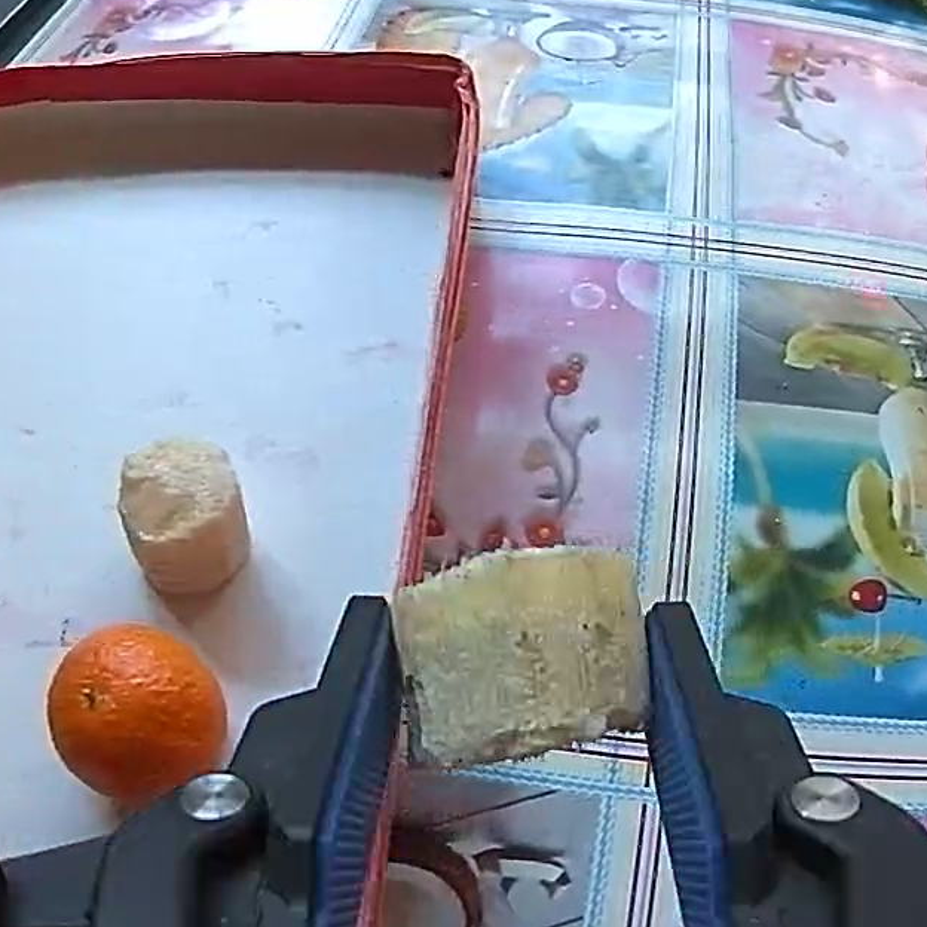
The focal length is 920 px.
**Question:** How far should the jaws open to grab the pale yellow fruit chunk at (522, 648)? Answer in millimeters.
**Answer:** approx. 29 mm

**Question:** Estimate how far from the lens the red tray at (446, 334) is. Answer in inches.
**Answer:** approx. 8.2 in

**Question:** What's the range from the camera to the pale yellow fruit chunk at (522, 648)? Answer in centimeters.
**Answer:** approx. 10.2 cm

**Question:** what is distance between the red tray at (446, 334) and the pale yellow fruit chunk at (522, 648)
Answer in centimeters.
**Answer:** approx. 11.5 cm

